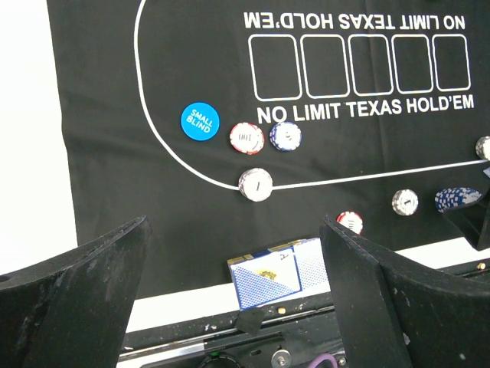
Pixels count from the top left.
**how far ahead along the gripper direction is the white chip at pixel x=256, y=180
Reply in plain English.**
Along the tool axis, the white chip at pixel x=256, y=180 sits beyond the tool tip by 17.9 centimetres.

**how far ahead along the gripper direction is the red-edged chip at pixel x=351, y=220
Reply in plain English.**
Along the tool axis, the red-edged chip at pixel x=351, y=220 sits beyond the tool tip by 16.7 centimetres.

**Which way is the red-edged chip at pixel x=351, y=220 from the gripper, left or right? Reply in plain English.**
In this image, the red-edged chip at pixel x=351, y=220 sits on the gripper's right.

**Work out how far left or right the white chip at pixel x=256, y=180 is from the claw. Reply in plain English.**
The lateral shift required before the jaws line up with the white chip at pixel x=256, y=180 is 1.8 centimetres to the right.

